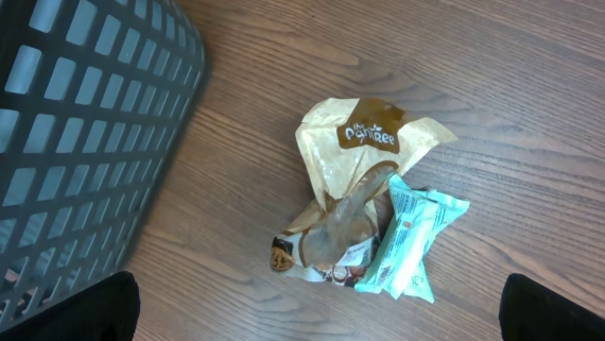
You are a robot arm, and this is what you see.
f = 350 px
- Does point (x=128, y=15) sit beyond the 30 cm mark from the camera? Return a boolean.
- False
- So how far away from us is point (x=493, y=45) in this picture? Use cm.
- 35.4 cm.
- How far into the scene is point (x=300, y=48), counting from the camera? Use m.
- 0.395 m.
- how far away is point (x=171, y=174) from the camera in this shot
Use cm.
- 43.1 cm.
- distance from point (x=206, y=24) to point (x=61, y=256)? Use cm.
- 29.0 cm.
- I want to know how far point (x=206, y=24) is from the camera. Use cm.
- 41.7 cm.
